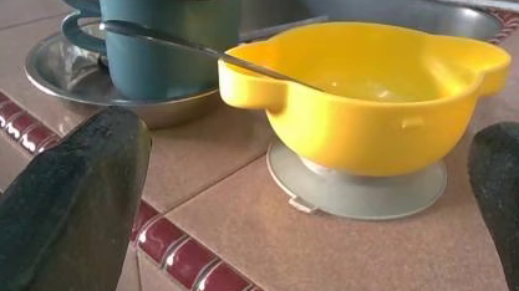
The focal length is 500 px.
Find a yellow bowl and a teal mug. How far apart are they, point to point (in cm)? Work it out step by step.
Yellow bowl: at (406, 87), depth ≈ 28.6 cm
Teal mug: at (148, 71), depth ≈ 27.5 cm
Offset in the image plane ≈ 14.5 cm
Depth offset = 28.6 − 27.5 = 1.1 cm
Straight-line distance = √(offset in the image plane² + depth offset²) = √(14.5² + 1.1²) = 14.5 cm
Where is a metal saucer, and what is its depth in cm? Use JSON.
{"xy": [65, 71], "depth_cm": 32.5}
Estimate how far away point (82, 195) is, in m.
0.067
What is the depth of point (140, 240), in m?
0.225
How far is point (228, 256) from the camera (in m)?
0.214
